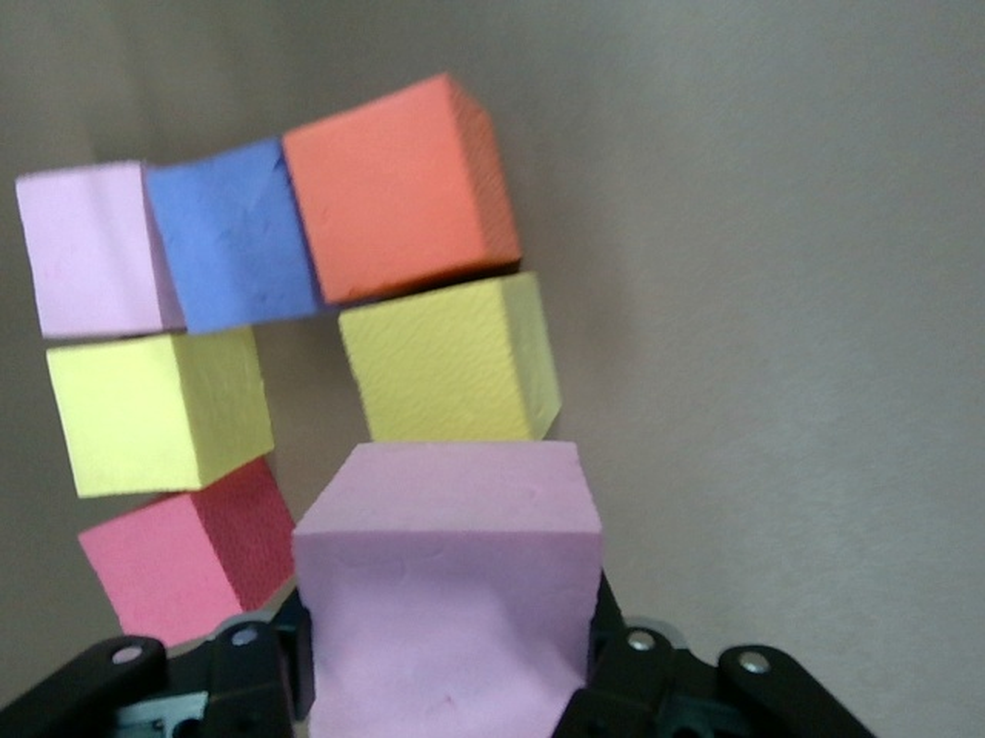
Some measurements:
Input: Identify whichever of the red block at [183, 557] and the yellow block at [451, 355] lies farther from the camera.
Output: red block
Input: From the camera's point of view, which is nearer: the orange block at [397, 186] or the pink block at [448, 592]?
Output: pink block
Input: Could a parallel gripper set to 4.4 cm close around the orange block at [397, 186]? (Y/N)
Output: N
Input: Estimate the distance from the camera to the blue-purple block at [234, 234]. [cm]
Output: 21.8
